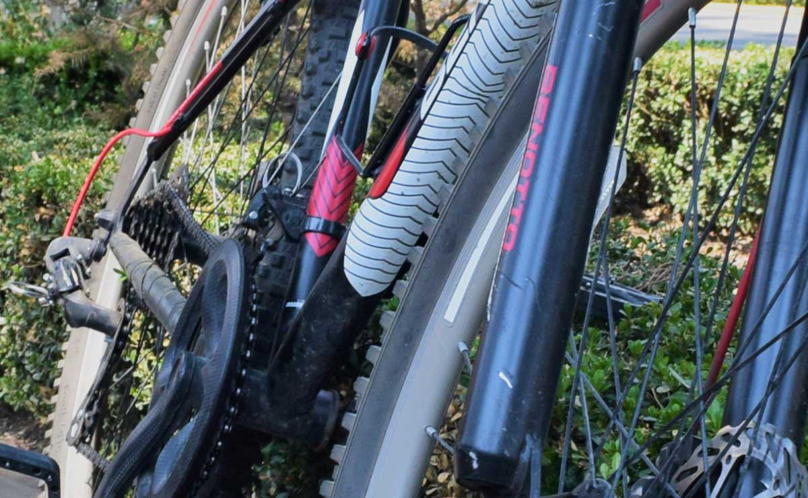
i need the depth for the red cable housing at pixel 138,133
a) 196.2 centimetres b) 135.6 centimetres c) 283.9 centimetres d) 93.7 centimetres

b

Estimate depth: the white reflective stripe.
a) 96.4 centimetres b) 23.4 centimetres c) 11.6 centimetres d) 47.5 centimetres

a

